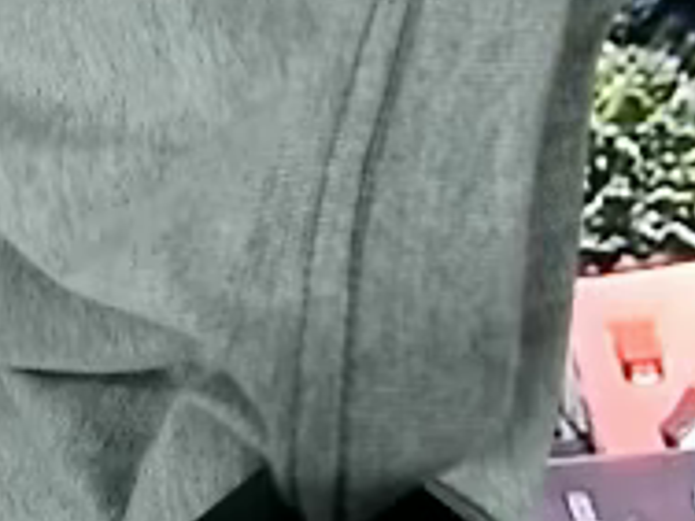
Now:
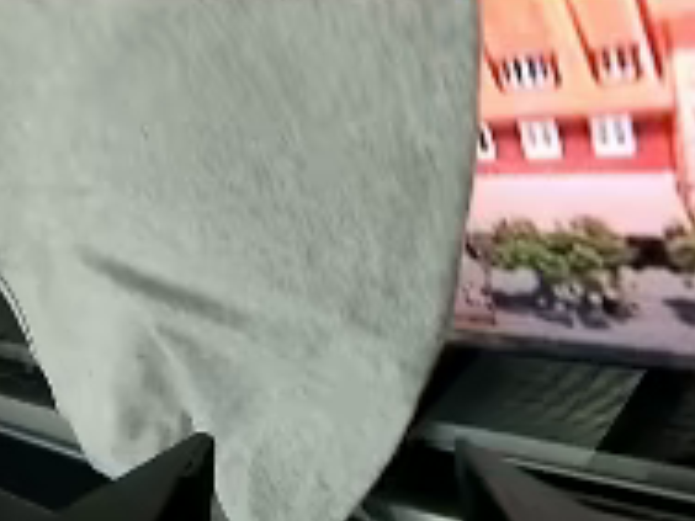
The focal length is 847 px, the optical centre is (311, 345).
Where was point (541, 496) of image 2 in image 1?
on the gripper
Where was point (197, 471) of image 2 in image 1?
on the gripper
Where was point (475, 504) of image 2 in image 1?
on the gripper
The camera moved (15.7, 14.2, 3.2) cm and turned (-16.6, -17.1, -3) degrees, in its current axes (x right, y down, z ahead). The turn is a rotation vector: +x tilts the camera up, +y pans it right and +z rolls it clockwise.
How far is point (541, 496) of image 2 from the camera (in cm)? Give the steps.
Same point in image 1: it moves with the camera, so can't triangulate
Depth ≈ 14.7 cm
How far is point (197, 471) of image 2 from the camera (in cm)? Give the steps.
Same point in image 1: it moves with the camera, so can't triangulate
Depth ≈ 19.0 cm
